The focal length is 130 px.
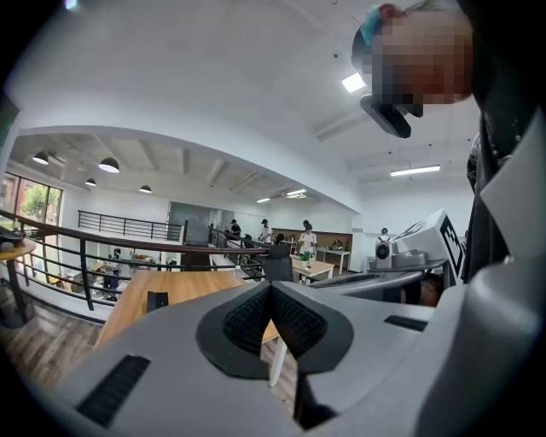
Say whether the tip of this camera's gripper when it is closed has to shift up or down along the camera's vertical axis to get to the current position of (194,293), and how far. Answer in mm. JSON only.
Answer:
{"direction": "down", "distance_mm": 489}

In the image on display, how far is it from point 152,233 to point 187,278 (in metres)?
6.53

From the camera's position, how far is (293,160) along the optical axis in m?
2.16

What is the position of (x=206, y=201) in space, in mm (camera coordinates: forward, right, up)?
(6605, -3641, 1007)

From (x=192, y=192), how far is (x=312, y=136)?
6322 millimetres

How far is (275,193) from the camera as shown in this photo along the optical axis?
6406mm

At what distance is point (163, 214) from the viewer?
5442 millimetres

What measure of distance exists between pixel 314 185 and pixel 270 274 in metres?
1.83

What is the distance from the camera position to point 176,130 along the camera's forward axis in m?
1.09

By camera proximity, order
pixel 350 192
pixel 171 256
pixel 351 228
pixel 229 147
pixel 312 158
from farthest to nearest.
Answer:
pixel 171 256
pixel 351 228
pixel 350 192
pixel 312 158
pixel 229 147

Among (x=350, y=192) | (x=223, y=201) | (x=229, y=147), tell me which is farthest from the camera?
(x=223, y=201)

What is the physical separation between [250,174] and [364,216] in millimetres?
4741

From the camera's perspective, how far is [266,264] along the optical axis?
166.9 centimetres

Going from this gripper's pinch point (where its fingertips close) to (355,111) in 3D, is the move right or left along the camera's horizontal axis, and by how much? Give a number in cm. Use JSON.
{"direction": "right", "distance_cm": 156.7}

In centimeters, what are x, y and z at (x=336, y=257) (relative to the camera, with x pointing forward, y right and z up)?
(461.5, 252.0, -149.4)

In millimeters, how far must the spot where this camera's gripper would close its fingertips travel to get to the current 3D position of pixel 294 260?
2243

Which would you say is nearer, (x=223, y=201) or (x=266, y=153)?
(x=266, y=153)

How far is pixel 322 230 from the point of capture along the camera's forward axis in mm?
5295

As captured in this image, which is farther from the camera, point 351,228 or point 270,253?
point 351,228

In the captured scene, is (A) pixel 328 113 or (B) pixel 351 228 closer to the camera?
(A) pixel 328 113

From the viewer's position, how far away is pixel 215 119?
1372mm

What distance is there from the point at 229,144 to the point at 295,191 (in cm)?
399.6

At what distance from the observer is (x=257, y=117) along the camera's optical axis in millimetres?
1749

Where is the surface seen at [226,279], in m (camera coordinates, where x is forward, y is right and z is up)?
(1.144, -0.442, -0.587)

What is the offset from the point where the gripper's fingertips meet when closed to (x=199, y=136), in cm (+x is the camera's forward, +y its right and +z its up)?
(114.7, -87.4, 103.3)

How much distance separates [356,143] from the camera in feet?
8.37

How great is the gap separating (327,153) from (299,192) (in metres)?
2.30
